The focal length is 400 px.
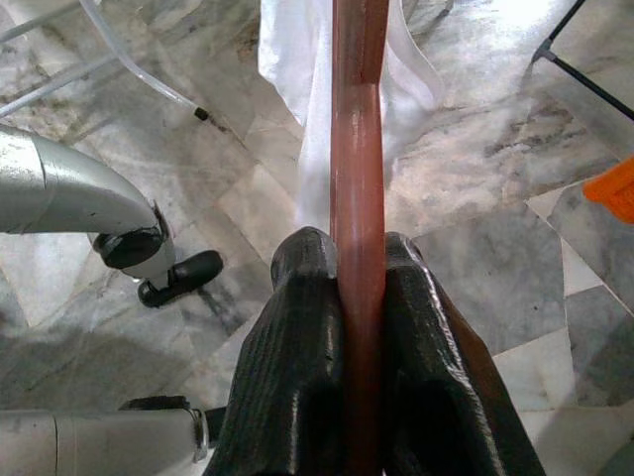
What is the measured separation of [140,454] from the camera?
377 millimetres

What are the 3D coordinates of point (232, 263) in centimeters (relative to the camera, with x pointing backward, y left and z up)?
(-86.0, 18.3, -6.4)

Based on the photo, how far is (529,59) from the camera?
43.81 inches

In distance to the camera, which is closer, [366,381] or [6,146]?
[366,381]

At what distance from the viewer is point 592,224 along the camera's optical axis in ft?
3.01

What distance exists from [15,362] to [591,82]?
1.47 m

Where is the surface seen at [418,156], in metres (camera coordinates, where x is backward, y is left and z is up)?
(-0.976, -0.246, 0.187)

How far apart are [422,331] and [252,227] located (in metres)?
0.85

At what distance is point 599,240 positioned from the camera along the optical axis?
90.2 centimetres

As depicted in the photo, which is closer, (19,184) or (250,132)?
(19,184)

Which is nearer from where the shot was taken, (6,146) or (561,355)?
(6,146)

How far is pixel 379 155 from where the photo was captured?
0.08m

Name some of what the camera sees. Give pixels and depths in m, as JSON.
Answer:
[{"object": "bar", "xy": [357, 198], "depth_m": 0.074}]

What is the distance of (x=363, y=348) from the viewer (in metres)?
0.07

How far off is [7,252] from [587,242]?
1.28m

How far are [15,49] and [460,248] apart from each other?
4.123ft

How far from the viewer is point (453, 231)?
90.2 centimetres

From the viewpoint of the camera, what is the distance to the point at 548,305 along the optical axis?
0.84 meters
